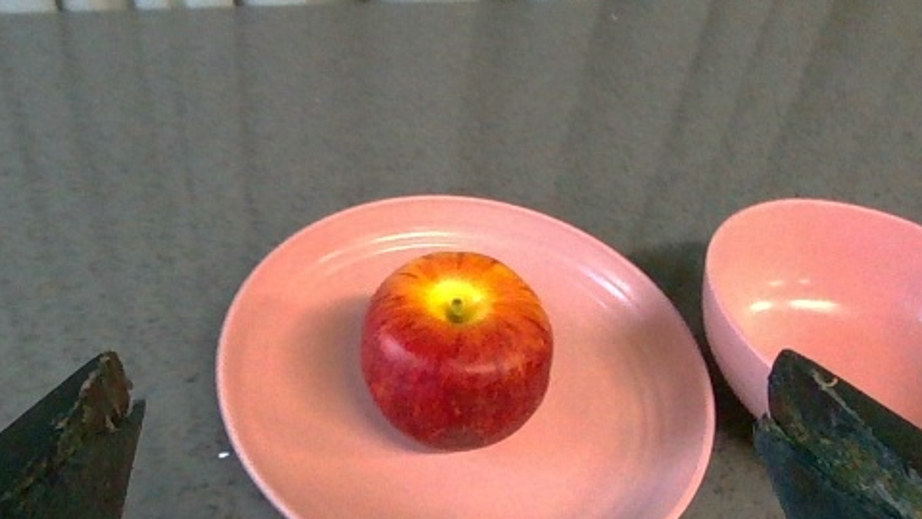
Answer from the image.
In reality, the apple is 6.7 cm wide.
Measured from the camera, the bowl is 35.6 cm away.
